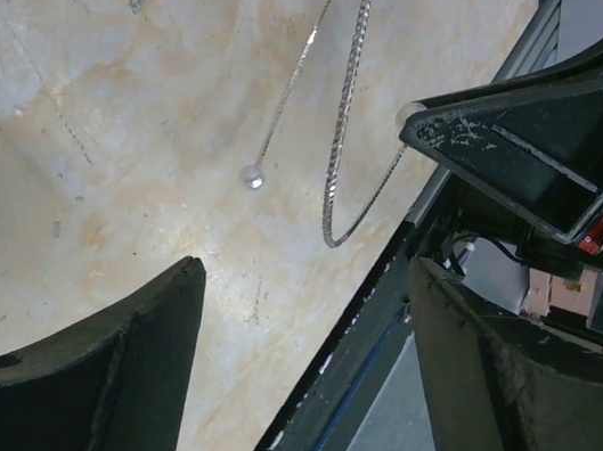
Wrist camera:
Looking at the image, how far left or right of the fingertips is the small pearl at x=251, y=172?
Left 2.7 centimeters.
